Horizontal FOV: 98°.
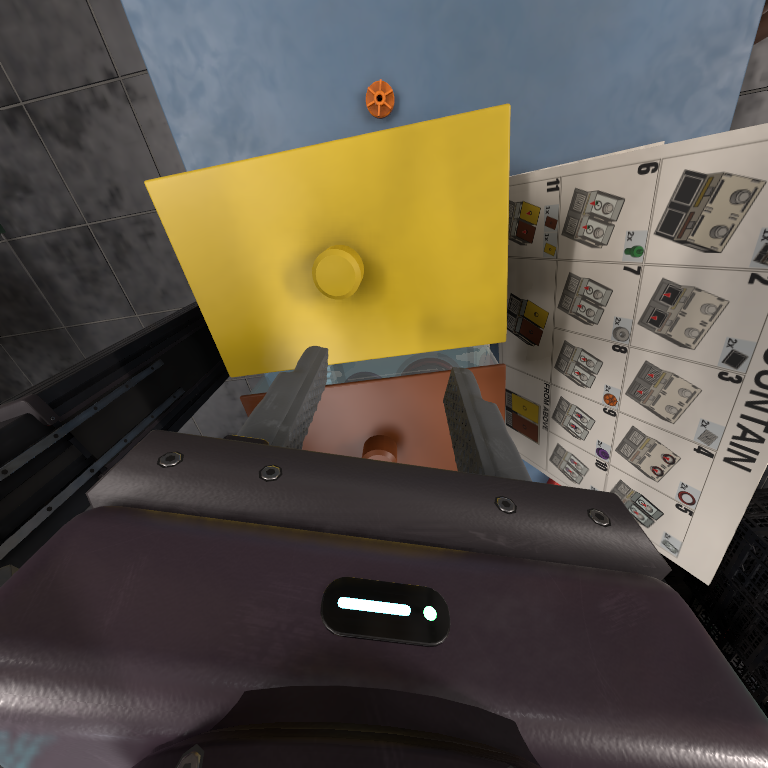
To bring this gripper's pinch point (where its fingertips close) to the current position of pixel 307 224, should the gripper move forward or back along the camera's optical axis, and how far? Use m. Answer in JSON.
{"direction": "forward", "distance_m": 0.042}

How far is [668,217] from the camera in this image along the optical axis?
268mm

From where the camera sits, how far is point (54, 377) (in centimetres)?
48.2

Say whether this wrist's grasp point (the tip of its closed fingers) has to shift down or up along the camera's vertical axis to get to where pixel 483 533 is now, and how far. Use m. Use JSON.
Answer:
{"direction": "down", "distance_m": 0.033}

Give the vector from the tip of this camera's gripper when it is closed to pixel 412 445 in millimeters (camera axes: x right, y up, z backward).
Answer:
(23, -58, -126)

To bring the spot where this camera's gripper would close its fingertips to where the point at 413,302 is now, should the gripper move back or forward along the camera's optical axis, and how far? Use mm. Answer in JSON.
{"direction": "forward", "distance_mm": 63}

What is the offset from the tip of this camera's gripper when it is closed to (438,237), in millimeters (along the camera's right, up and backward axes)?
(32, 87, -42)

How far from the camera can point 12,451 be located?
0.366 m

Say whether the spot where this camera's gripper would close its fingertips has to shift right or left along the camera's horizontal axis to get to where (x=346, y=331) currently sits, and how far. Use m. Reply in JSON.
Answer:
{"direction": "left", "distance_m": 0.029}

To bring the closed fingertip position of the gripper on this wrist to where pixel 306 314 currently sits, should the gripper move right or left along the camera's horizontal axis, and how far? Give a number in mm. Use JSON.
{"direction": "left", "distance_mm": 57}

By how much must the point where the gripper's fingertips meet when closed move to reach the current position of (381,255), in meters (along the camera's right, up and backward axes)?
(-0.003, 0.078, -0.049)

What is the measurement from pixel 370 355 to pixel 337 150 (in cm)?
12.7

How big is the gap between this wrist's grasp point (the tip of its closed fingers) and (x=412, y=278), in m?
0.087

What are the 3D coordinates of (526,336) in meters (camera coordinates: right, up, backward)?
(0.194, 0.065, -0.451)

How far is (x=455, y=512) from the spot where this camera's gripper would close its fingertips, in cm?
10.2

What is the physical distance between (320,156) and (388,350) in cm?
12.5

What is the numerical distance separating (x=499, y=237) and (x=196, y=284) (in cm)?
20.3

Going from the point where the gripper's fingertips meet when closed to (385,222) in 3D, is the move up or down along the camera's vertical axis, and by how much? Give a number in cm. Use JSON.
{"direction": "up", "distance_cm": 9.5}

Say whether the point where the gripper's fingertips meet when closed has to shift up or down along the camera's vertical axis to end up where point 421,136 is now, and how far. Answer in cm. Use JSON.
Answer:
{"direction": "up", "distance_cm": 13.1}

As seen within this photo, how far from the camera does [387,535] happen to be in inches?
2.42
